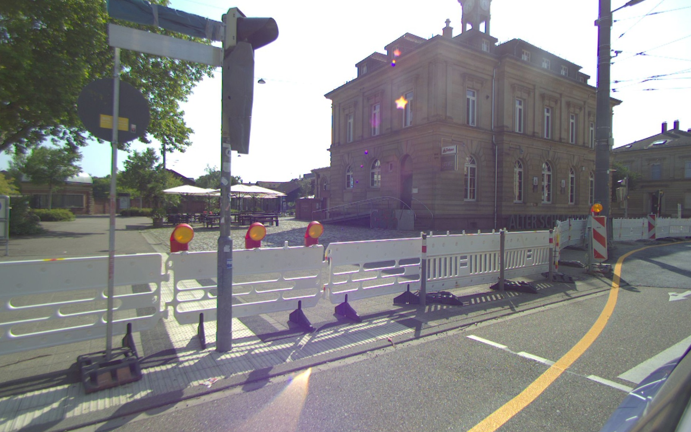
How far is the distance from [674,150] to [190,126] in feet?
195

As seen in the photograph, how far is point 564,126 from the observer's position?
26209mm

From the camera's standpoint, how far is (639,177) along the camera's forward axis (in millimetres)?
52550

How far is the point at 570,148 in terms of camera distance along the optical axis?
87.1ft

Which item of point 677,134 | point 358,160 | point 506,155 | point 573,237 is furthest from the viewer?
point 677,134

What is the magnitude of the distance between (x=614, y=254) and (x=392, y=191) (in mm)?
13857

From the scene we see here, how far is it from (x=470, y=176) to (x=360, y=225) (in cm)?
738

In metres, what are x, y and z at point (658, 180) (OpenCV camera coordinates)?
(42.93, -4.66, 50.67)

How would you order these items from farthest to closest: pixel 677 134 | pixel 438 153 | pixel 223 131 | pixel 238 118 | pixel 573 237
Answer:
pixel 677 134 → pixel 438 153 → pixel 573 237 → pixel 223 131 → pixel 238 118

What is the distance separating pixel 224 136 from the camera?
391cm

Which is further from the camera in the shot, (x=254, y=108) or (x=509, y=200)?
(x=509, y=200)

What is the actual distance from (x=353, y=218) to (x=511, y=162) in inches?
435

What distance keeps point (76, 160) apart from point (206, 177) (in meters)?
40.5

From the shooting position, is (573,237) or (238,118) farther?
(573,237)

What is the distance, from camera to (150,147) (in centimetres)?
4376

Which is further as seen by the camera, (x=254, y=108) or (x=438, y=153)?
(x=438, y=153)

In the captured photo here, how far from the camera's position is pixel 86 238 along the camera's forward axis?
55.1 feet

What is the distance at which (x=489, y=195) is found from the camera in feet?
75.0

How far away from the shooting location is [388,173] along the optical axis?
24033 mm

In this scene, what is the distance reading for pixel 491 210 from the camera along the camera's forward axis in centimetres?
2358

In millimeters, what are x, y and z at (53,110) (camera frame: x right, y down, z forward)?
(-10852, -3790, 13654)

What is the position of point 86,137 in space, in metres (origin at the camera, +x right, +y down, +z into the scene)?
(-19.61, -5.73, 27.85)

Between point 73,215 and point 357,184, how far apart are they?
25305mm
